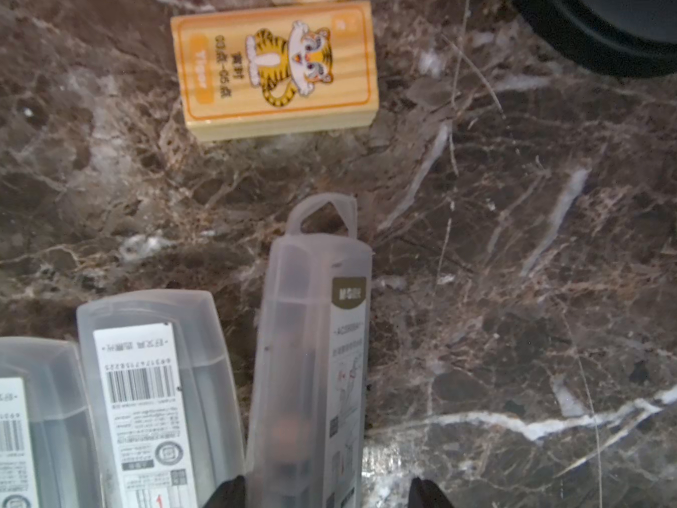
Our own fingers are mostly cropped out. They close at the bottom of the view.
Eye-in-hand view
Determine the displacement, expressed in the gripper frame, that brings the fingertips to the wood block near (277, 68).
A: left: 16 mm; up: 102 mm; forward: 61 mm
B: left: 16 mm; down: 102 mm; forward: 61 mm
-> A: left: 16 mm; up: 102 mm; forward: 61 mm
